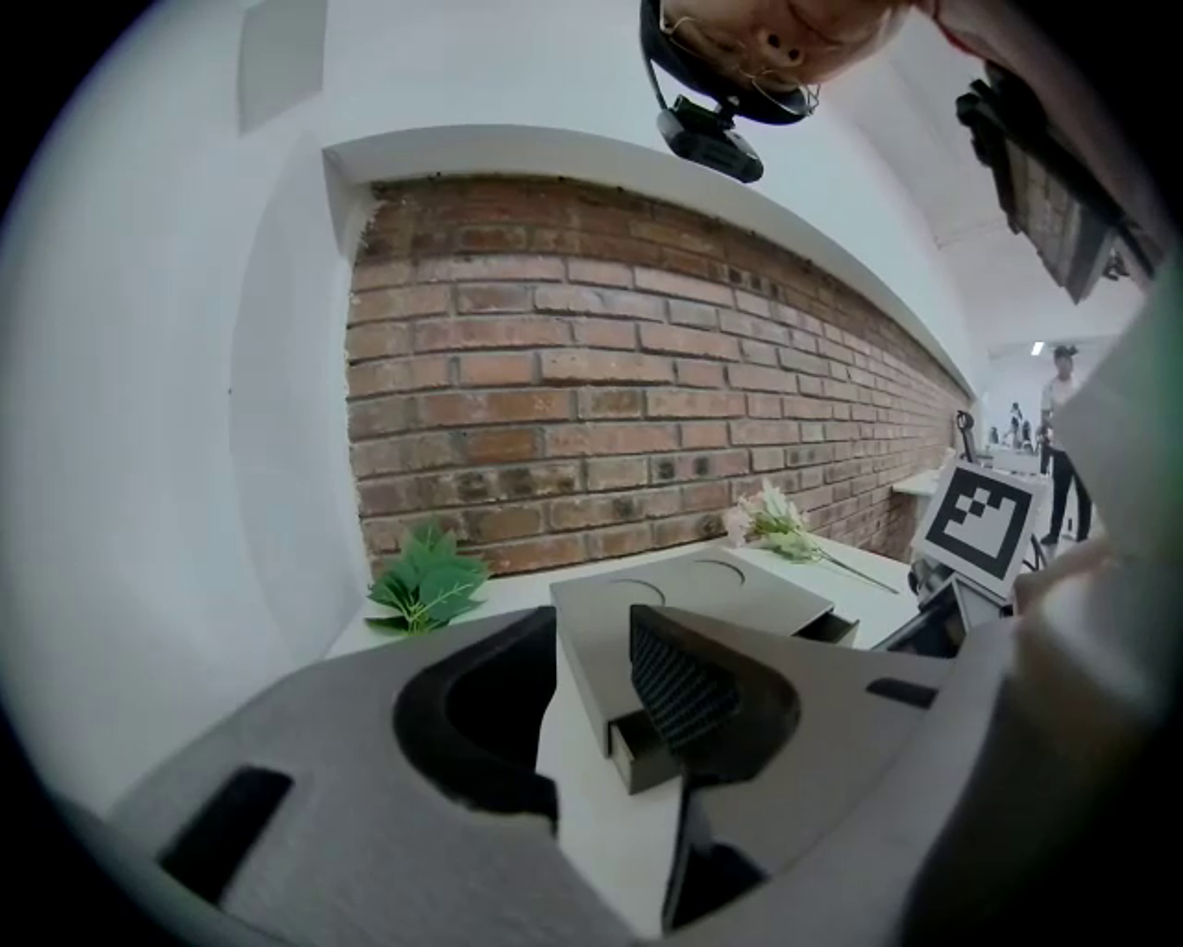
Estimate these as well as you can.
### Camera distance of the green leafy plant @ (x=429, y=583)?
275 millimeters

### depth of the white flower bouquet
432 millimeters

